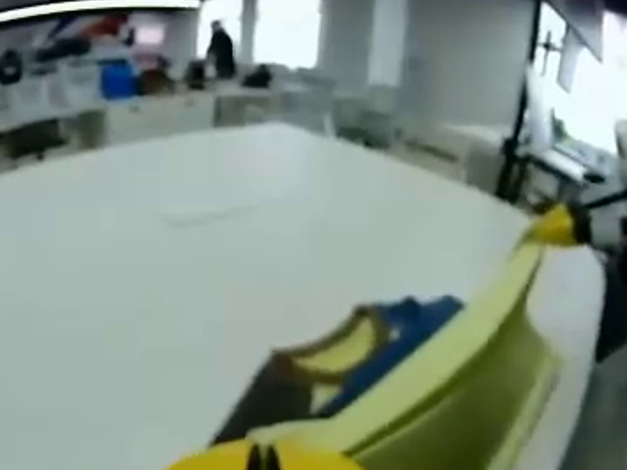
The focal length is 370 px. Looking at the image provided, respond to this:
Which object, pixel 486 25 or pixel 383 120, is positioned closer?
pixel 383 120

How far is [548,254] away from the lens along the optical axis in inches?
25.40

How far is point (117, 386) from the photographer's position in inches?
10.32

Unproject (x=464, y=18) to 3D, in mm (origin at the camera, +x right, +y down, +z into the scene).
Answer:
(2047, -2868, 4038)

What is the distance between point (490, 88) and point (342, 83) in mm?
1887

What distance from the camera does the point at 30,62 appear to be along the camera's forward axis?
157.15 inches

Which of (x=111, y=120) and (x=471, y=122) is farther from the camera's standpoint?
(x=471, y=122)

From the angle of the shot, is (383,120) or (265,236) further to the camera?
(383,120)

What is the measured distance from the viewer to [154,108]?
86.18 inches

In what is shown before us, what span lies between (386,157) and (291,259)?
27.74 inches

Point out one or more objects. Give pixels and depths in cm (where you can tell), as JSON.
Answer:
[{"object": "white table", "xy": [0, 351], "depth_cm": 25.9}, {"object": "yellow collar", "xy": [330, 351], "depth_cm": 34.1}, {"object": "yellow-green garment", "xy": [455, 391]}, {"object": "blue panel", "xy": [407, 324], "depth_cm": 38.9}]

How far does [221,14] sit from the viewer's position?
559.5 cm

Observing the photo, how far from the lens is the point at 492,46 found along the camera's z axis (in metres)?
3.940

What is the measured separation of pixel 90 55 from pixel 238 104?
3529 mm

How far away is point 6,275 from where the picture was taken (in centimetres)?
36.5

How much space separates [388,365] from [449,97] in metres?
4.910

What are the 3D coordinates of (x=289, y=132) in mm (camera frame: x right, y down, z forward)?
(-73, -347, 1237)

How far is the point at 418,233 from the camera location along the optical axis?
62.5 centimetres
